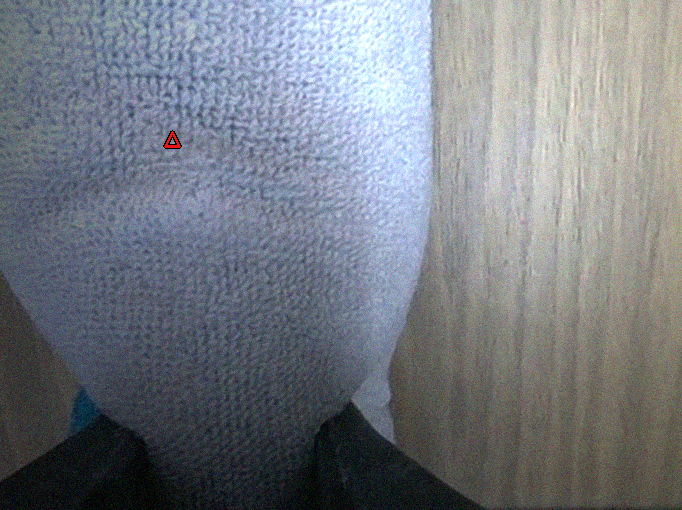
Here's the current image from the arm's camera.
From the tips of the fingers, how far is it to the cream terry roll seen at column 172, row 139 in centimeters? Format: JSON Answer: {"value_cm": 6.7}
